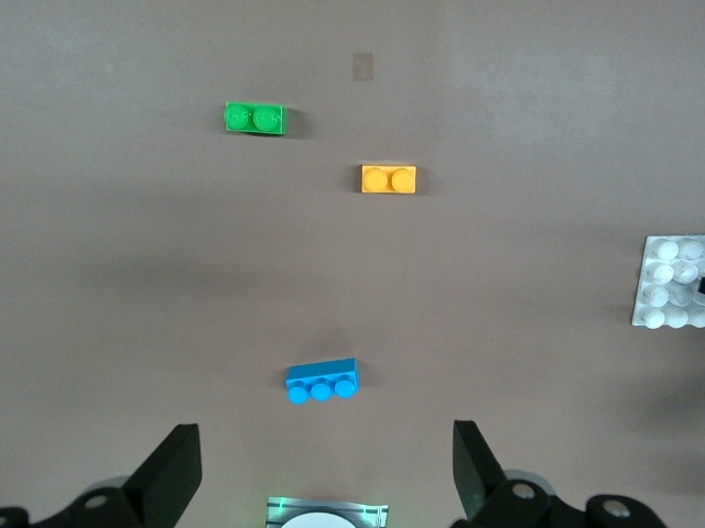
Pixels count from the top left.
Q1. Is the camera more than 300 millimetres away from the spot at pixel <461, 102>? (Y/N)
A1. Y

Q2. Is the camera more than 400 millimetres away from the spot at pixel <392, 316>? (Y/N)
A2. Y

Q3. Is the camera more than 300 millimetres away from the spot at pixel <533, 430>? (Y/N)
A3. Y

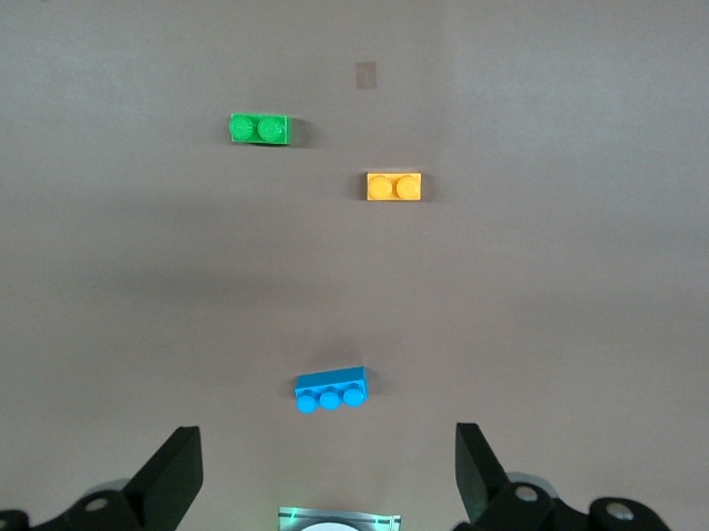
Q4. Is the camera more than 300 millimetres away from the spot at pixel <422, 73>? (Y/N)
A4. Y

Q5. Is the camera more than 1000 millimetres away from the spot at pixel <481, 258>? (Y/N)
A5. N

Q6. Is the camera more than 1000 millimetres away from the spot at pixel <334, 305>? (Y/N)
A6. N

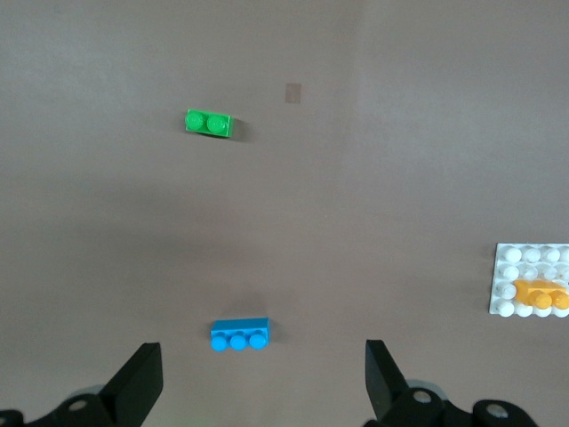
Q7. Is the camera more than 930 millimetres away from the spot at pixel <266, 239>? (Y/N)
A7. N

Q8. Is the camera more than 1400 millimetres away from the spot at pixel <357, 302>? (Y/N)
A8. N

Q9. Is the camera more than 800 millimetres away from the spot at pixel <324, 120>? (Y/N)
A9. N

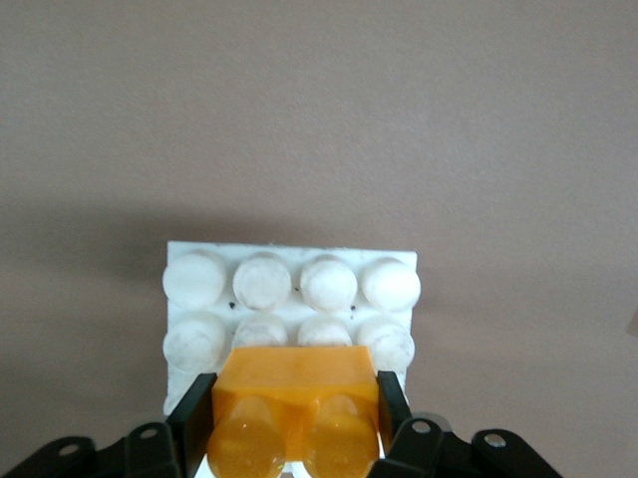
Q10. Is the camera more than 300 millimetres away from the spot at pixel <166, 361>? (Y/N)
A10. N

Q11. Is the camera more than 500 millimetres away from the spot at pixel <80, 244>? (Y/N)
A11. N

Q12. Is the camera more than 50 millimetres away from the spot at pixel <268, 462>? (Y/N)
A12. Y

